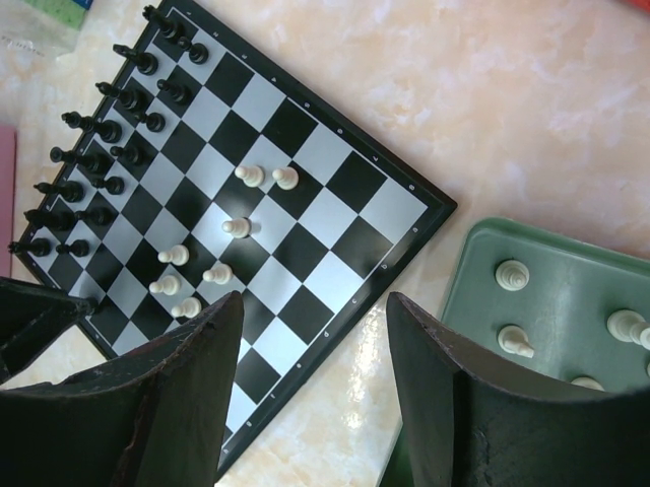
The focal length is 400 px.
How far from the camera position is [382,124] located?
0.281 meters

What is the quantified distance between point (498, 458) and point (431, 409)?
31 millimetres

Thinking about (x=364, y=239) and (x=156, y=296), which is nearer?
(x=364, y=239)

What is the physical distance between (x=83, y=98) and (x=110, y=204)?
0.111 metres

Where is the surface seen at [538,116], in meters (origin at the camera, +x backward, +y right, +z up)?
(-0.252, 0.137, 0.084)

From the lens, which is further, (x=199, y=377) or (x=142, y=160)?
(x=142, y=160)

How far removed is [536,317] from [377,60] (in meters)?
0.205

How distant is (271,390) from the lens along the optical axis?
29.3 cm

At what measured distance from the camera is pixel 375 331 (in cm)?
28.6

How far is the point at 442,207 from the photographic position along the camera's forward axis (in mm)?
255

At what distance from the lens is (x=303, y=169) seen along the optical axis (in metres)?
0.282

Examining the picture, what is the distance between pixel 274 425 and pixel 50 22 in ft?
1.285

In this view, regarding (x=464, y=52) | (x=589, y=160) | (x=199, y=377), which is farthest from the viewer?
(x=464, y=52)

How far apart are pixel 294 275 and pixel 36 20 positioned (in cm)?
31.6

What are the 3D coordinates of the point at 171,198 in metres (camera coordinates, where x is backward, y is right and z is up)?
(-0.315, -0.122, 0.039)

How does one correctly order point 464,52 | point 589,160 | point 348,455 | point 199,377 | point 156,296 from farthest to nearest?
point 156,296
point 348,455
point 464,52
point 589,160
point 199,377

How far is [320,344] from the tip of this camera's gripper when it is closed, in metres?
0.141

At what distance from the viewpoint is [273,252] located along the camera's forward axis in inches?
11.42

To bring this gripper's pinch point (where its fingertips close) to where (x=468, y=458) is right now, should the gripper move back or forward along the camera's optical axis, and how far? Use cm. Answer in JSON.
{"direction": "back", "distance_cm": 7.9}

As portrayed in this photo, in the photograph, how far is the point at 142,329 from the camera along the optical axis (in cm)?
32.6

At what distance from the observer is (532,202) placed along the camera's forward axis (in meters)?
0.254

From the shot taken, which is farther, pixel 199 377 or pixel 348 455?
pixel 348 455

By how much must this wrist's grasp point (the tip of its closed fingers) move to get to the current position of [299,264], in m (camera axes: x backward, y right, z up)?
(-0.135, -0.015, 0.008)

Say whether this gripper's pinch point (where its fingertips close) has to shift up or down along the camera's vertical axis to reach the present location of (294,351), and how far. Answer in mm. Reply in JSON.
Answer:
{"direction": "down", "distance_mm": 55}

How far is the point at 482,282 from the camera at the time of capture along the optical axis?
26.2 cm

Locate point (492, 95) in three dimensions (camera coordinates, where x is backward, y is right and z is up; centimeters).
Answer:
(-26.0, 11.0, 9.9)

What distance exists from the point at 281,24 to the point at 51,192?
22.9 centimetres
